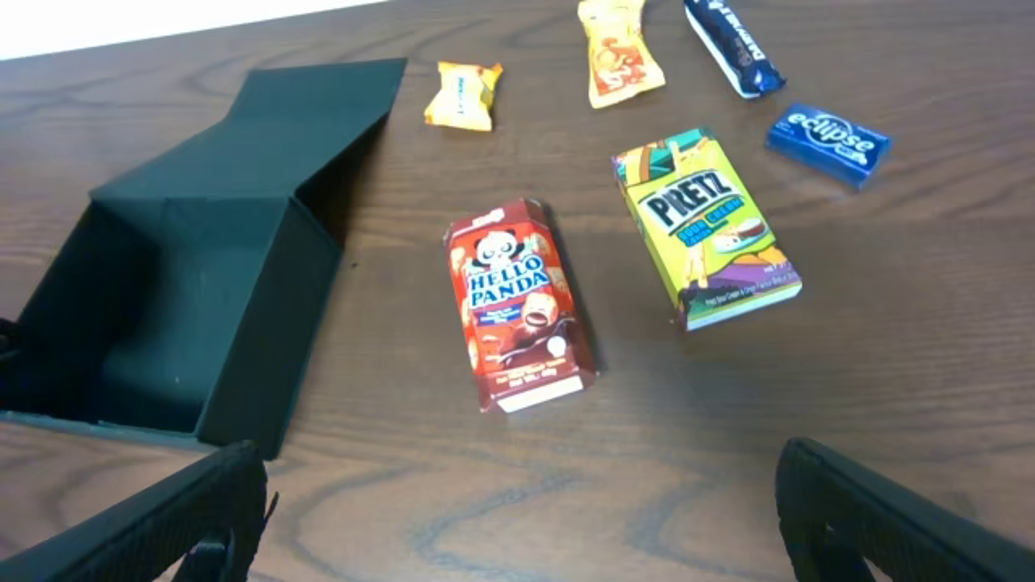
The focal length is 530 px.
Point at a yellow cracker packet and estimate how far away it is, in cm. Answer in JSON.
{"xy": [458, 110], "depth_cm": 47.9}
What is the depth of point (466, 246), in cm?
38.2
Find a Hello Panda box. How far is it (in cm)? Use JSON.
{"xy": [529, 356], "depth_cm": 33.1}
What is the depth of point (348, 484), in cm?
36.1
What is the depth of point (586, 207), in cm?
42.6
